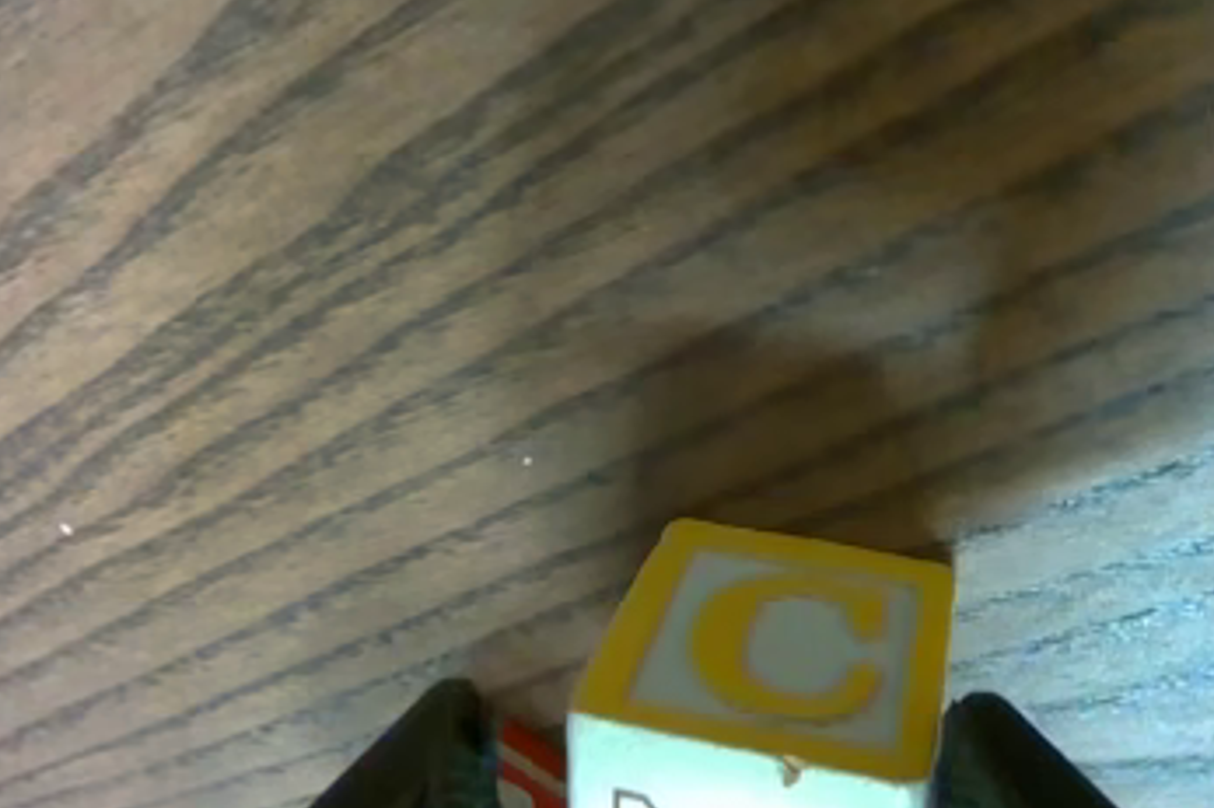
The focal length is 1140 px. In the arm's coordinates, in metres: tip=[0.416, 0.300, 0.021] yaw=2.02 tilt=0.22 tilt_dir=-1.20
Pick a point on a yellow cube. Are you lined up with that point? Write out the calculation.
Yellow cube: pixel (760, 690)
Where the gripper would land: (742, 747)
Offset right in the picture: about 0.001 m
Offset up in the picture: about 0.006 m
Picture right, in the arm's axes = (cos(yaw), sin(yaw)) = (cos(2.02), sin(2.02)) = (-0.434, 0.901)
Picture up, in the arm's axes = (-sin(yaw), cos(yaw)) = (-0.901, -0.434)
Move = offset right * picture right + offset up * picture up = 0.001 * (-0.434, 0.901) + 0.006 * (-0.901, -0.434) = (-0.006, -0.002) m
Goal = tip + move = (0.416, 0.300) + (-0.006, -0.002) = (0.410, 0.298) m
Distance to move = sqrt((-0.006)^2 + (-0.002)^2) = 0.006 m
Lined up (within 0.02 m)? 0.006 < 0.02, so yes
